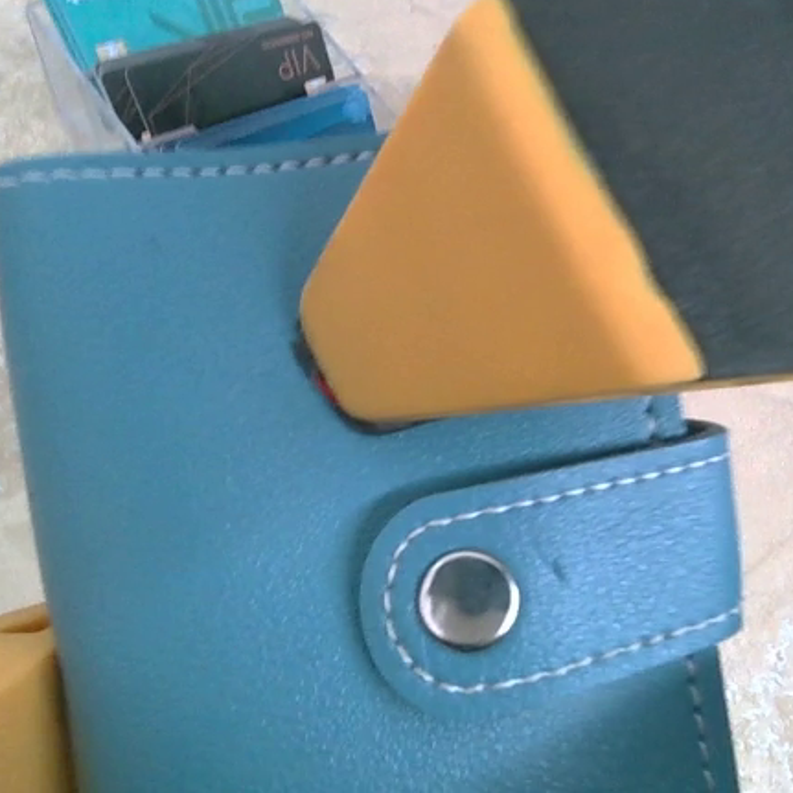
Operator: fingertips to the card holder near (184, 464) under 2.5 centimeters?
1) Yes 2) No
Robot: 2
